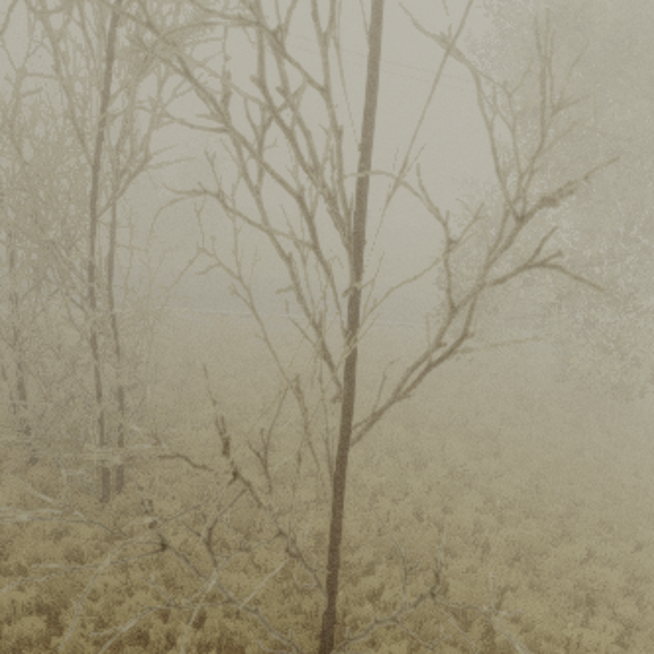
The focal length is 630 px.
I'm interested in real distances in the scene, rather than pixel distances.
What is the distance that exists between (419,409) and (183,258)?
20.1m

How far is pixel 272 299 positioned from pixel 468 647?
19.9 metres

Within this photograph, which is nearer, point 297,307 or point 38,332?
point 38,332

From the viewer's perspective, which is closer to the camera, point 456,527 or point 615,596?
point 615,596

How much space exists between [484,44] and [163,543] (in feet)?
63.4

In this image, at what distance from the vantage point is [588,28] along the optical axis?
14590 mm

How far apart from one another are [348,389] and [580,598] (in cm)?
672

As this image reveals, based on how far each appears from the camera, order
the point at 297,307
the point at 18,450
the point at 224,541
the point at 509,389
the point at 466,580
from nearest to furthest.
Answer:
the point at 466,580, the point at 224,541, the point at 18,450, the point at 509,389, the point at 297,307

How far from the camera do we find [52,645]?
812cm

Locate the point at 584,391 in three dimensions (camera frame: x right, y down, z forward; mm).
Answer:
(8729, 2247, 20262)

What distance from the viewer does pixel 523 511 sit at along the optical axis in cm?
1322

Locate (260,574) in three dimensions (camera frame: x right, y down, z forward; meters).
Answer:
(-1.09, 4.17, 10.13)

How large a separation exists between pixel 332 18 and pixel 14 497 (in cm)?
955

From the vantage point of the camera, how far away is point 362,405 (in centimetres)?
1747

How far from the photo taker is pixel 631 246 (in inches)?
598

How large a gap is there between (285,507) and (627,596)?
660 centimetres

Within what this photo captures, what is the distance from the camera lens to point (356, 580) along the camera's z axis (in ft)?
34.5

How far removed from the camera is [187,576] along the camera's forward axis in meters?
9.78

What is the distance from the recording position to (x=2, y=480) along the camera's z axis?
41.2 ft

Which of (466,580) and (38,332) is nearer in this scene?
(466,580)

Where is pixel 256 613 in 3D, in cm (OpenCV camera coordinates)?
(-86, 354, 738)

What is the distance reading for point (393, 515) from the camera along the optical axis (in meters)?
12.1

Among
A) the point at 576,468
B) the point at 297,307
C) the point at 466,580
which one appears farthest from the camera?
the point at 297,307
